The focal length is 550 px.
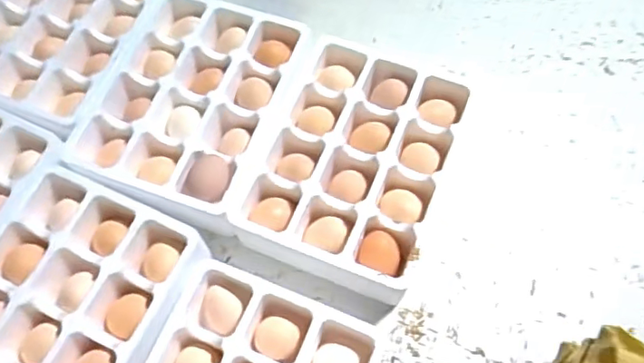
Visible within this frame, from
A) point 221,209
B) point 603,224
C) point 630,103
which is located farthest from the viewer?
point 630,103

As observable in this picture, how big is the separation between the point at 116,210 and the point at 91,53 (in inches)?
8.24

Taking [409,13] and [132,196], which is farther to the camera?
[409,13]

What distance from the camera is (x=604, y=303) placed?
557 millimetres

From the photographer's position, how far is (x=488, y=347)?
21.40 inches

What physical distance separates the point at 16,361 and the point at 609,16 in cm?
78.0

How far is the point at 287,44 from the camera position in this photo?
0.629 metres

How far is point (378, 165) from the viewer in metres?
0.547

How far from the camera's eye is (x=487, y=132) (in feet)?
2.109

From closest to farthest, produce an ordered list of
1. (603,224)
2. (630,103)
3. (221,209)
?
(221,209), (603,224), (630,103)

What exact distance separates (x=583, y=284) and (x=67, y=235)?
513mm

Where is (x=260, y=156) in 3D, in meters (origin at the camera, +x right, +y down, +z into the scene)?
(-0.061, -0.025, 0.553)

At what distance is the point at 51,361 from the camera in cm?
47.8

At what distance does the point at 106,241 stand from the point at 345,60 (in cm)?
32.0

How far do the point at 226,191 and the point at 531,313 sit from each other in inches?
12.99

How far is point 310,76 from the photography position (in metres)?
0.590

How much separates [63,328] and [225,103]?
0.264m

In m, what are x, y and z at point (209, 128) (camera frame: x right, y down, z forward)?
(-0.116, -0.055, 0.574)

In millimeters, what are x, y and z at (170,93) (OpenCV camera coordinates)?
(-162, -94, 591)

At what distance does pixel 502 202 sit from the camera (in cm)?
60.2

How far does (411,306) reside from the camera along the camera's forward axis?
560 mm

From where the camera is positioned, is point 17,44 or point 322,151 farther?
point 17,44

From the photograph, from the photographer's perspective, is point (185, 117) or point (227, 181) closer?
point (227, 181)
